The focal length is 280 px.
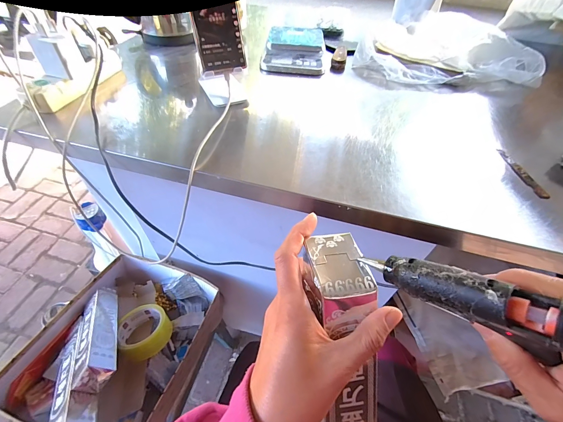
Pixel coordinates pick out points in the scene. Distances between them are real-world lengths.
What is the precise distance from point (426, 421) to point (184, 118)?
80.8cm

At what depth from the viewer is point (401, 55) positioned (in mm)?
572

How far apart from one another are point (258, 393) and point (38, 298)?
1.23 metres

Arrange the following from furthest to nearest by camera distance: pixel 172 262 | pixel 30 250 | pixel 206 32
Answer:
1. pixel 30 250
2. pixel 172 262
3. pixel 206 32

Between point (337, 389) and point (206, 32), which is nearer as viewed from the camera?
point (337, 389)

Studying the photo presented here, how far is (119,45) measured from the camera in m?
0.59

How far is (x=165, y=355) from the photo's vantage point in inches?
20.02

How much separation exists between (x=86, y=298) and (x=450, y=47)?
88.6 cm

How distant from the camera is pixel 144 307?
0.53 meters

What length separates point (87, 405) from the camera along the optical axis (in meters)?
0.39

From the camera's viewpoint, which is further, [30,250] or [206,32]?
[30,250]

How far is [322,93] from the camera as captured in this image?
0.61 metres

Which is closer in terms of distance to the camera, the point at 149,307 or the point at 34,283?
the point at 149,307

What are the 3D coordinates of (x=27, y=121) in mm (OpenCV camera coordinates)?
(-371, -130, 403)

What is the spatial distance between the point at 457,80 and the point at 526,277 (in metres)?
0.53

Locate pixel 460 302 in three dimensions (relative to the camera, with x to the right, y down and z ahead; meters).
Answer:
(0.097, 0.050, 0.150)

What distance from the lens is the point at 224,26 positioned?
1.382ft

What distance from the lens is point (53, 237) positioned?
3.859 ft

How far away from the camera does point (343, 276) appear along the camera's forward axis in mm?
201

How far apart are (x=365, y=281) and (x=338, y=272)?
2.0 cm

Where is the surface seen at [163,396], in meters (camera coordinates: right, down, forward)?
(-0.184, 0.291, 0.432)

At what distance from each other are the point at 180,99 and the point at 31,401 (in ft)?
2.16

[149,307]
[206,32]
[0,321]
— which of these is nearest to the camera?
[206,32]
